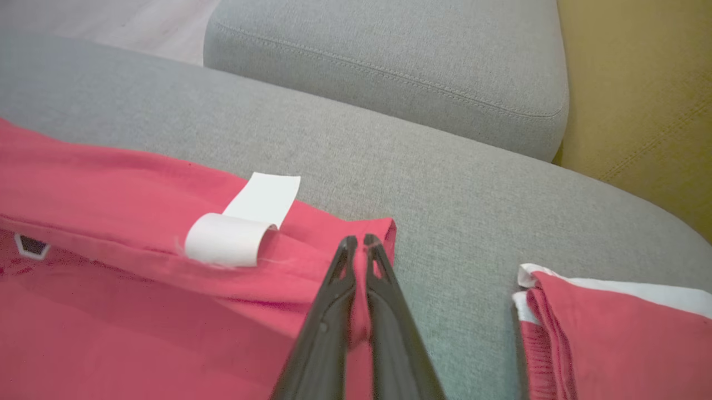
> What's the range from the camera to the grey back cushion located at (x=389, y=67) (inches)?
roughly 13.7 inches
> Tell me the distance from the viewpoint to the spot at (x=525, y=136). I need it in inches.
roughly 14.0 inches
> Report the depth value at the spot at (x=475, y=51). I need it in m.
roughly 0.353 metres
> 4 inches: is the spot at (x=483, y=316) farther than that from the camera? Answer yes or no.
yes
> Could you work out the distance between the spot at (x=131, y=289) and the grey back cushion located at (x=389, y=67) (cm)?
roughly 35.1 centimetres
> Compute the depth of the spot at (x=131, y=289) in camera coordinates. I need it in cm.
roughly 14.4 centimetres
